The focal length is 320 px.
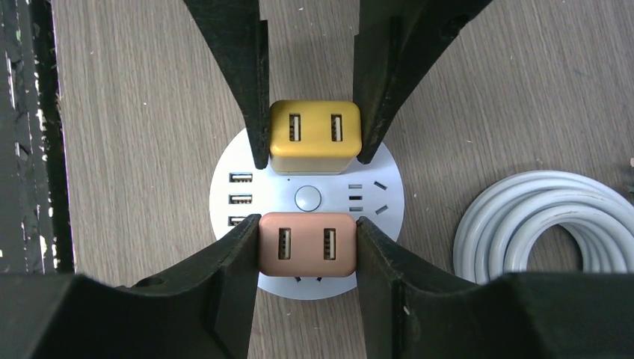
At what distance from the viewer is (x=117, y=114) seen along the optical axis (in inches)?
8.54

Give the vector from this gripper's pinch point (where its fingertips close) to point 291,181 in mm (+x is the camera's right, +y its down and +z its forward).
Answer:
(-9, -19, 32)

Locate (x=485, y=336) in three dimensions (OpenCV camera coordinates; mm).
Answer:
(23, 20, 43)

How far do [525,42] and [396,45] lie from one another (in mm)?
173

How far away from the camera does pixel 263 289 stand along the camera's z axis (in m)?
0.187

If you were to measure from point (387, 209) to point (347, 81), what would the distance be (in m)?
0.093

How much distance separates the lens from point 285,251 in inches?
5.07

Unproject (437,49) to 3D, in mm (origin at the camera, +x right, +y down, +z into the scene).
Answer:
(39, -42, 101)

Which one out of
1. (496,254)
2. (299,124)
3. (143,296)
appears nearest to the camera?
(143,296)

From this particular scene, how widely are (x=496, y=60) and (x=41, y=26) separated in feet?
1.036

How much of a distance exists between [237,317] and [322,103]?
0.296 ft

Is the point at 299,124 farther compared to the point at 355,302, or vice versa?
the point at 355,302

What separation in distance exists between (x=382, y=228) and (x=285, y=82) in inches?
4.55

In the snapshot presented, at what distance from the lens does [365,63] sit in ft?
0.439

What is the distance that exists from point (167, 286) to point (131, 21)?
226 mm

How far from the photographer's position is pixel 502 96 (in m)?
0.216

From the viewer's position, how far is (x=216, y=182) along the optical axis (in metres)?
0.181

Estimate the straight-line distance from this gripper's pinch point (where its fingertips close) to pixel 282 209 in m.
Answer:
0.033

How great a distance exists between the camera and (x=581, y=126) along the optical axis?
21.3cm

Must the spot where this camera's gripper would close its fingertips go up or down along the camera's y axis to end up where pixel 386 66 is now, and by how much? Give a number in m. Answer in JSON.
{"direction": "up", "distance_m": 0.058}

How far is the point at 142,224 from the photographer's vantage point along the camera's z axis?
8.28 inches

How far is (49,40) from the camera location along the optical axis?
8.81 inches

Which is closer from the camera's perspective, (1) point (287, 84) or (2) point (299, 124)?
(2) point (299, 124)

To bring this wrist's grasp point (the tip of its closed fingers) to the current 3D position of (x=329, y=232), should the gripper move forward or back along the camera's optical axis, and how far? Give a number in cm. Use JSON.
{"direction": "back", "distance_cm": 1.9}

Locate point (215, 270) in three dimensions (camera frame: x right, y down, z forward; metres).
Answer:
(-0.025, 0.022, 0.083)

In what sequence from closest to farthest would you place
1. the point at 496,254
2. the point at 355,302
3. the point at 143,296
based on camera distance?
the point at 143,296 < the point at 496,254 < the point at 355,302
